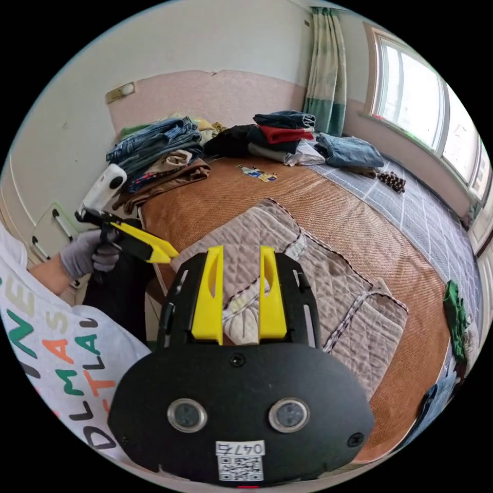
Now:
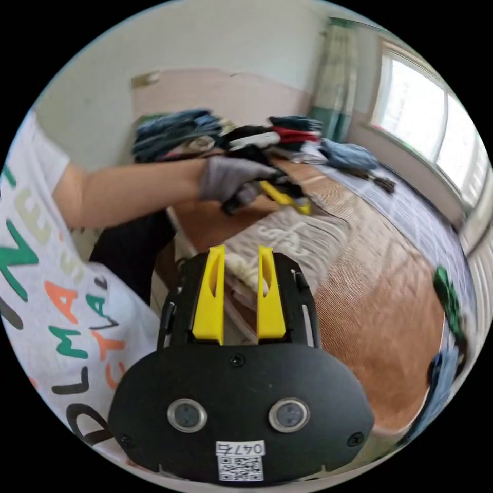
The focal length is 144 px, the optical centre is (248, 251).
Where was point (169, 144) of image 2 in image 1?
[142, 164]
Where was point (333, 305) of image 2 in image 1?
hidden
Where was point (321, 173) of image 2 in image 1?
[320, 177]
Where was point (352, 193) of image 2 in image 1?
[357, 199]
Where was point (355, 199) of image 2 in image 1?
[360, 207]
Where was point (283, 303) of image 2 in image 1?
on the gripper
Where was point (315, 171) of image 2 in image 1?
[313, 175]
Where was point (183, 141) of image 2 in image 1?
[158, 159]
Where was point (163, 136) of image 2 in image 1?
[134, 157]
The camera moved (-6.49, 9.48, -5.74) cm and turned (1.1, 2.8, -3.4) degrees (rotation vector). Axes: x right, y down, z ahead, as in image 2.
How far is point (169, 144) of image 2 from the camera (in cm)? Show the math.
In image 1: (142, 164)
Lens distortion: too large to triangulate
Depth by eye ≈ 41.9 cm
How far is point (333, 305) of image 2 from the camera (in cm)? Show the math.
In image 1: hidden, so can't triangulate
Depth by eye ≈ 24.4 cm
